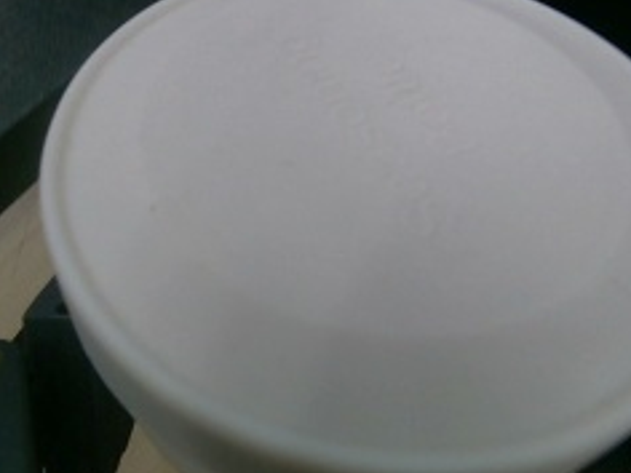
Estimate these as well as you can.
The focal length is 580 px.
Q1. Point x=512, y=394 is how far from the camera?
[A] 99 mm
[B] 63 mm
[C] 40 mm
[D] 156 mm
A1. [B]

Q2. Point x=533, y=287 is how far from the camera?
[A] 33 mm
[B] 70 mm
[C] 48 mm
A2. [B]

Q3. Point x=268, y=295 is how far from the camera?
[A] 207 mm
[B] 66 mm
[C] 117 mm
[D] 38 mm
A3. [B]

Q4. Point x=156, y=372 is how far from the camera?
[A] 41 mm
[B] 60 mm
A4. [B]

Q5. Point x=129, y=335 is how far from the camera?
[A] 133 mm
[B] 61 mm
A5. [B]

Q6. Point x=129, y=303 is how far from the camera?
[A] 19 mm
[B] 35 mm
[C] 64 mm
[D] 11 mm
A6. [C]

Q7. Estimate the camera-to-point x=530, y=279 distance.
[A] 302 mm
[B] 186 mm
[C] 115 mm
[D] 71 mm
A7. [D]

